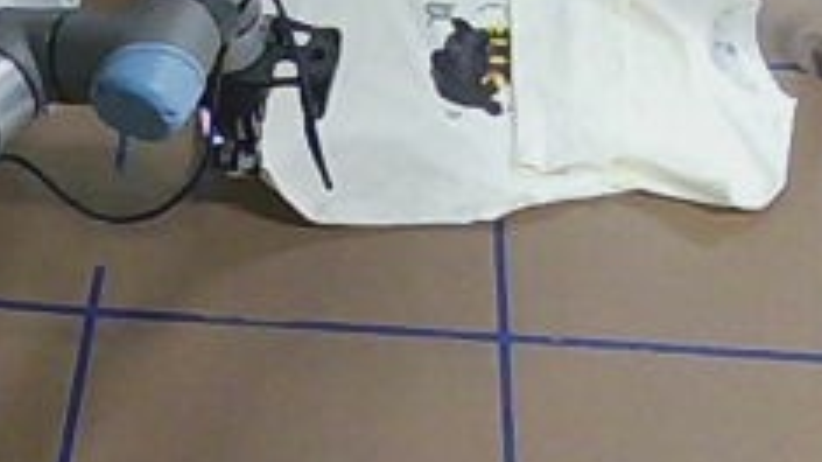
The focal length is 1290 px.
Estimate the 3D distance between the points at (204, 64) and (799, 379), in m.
0.641
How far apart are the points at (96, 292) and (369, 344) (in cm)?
27.2
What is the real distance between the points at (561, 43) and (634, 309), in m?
0.374
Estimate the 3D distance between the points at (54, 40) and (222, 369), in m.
0.360
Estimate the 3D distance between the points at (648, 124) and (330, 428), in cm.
52.1
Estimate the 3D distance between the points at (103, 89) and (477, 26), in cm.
67.1
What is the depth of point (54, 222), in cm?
131.7
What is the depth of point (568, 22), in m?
1.487
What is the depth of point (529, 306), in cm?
125.9
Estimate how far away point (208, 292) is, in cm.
126.6
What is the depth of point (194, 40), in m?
0.962
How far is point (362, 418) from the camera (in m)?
1.184
